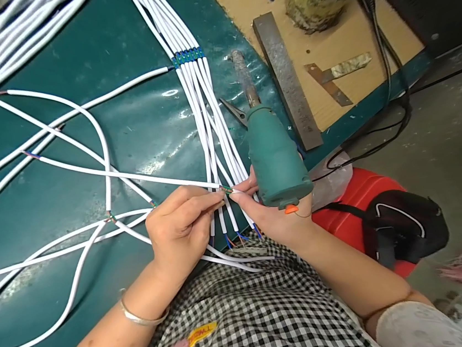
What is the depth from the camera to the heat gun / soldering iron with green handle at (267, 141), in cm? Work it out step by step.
Edges: (231, 54), (297, 210)
True size across the line of sight: about 16.2 cm
Size in pixels = sqrt((297 - 231)^2 + (210 - 54)^2) = 169 px
Focal length: about 200 px
Depth = focal length * true size / size in pixels = 200 * 16.2 / 169 = 19.2 cm
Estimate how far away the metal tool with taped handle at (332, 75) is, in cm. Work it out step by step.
Edges: (305, 69), (371, 56)
True size across the line of sight: about 10.6 cm
Size in pixels = sqrt((371 - 305)^2 + (69 - 56)^2) = 67 px
Depth = focal length * true size / size in pixels = 200 * 10.6 / 67 = 31.6 cm
